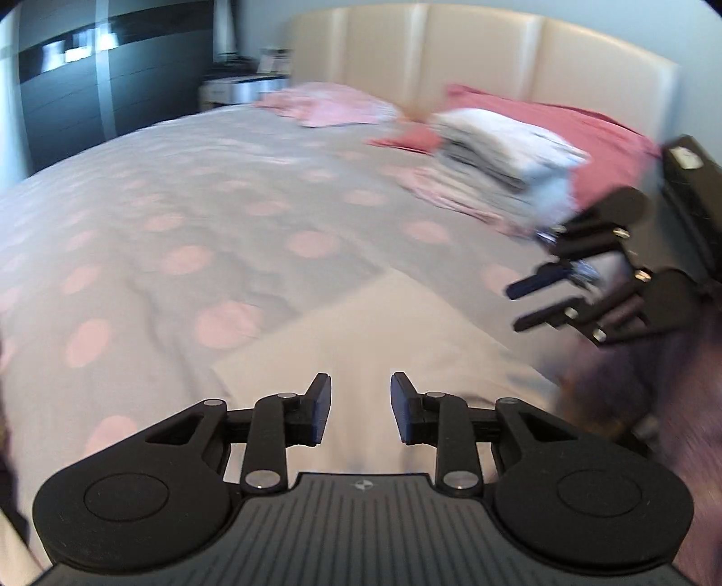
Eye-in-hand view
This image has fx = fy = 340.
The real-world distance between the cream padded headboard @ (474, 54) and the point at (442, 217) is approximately 829 millimeters.
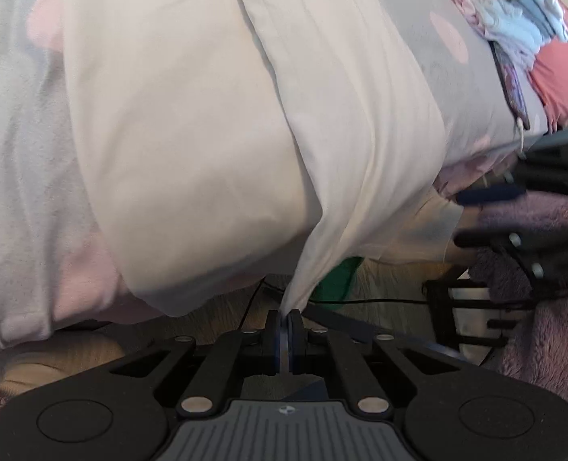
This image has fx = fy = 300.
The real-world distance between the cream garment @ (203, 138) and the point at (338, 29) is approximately 106 millimeters.
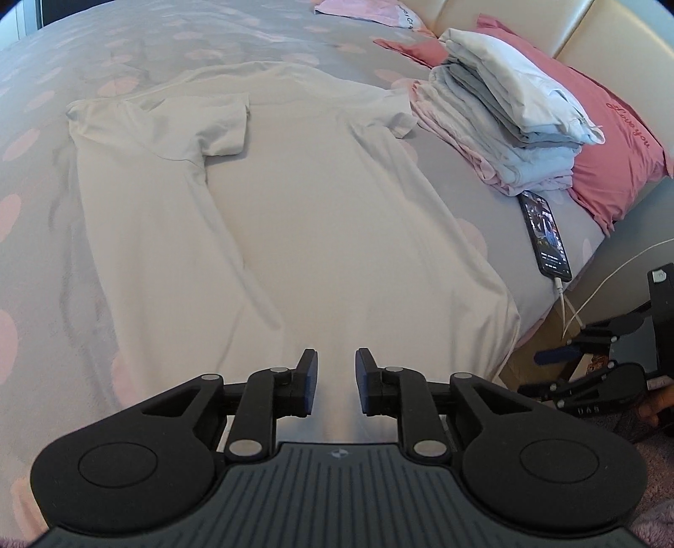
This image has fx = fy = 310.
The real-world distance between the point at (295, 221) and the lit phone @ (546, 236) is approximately 360 millimeters.
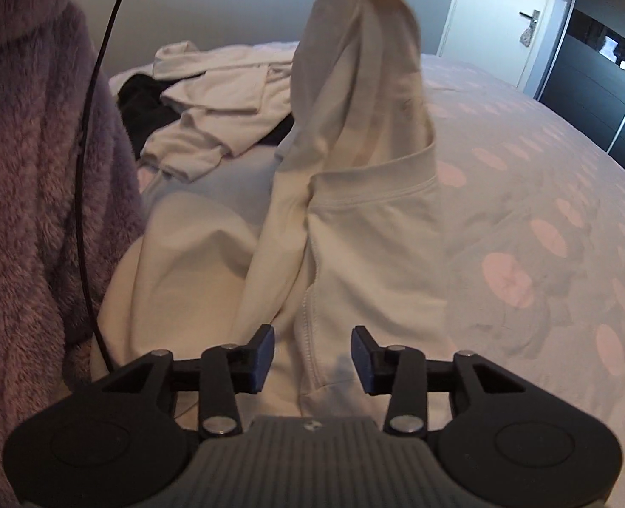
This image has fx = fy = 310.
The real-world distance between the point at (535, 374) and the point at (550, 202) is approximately 353 millimeters.
